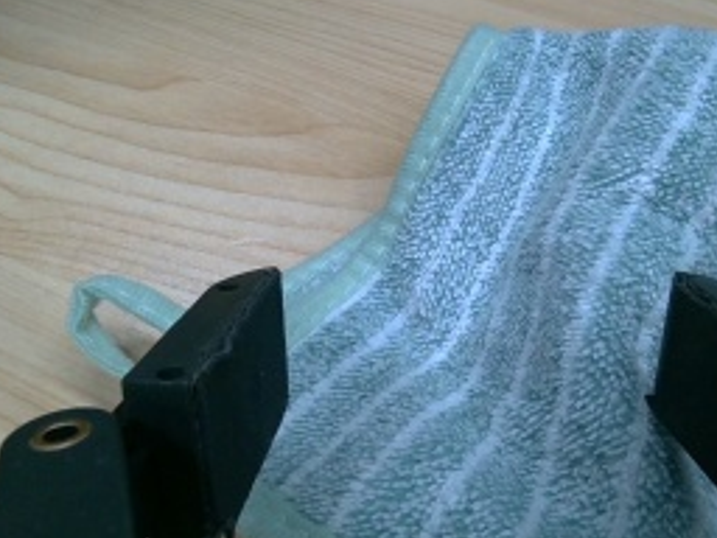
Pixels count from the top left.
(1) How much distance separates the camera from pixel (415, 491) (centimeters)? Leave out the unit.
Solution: 9.2
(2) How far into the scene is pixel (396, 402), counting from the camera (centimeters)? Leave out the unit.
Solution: 11.3
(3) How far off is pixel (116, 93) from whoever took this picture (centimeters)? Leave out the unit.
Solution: 20.9
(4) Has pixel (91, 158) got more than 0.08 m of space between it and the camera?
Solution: Yes
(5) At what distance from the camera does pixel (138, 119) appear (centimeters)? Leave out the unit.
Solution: 20.1
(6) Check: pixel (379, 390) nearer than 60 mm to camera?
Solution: No
